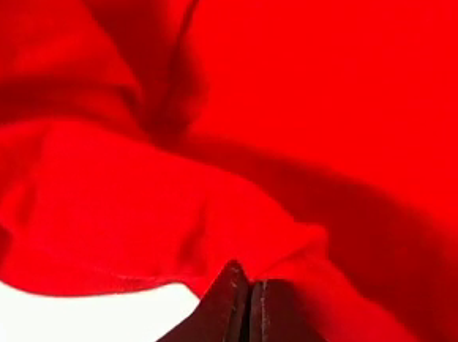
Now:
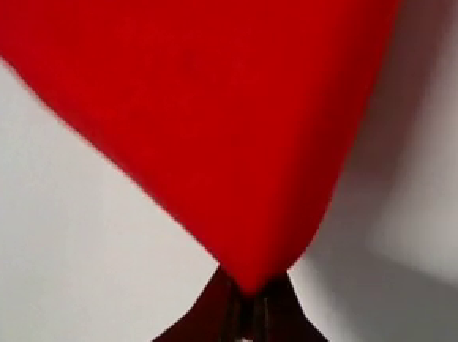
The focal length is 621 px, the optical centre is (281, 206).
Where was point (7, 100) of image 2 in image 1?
hidden
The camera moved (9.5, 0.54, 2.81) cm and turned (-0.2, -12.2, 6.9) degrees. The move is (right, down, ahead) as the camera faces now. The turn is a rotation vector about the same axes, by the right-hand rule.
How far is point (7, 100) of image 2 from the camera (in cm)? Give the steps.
In image 1: hidden, so can't triangulate
Estimated depth ~ 27.3 cm
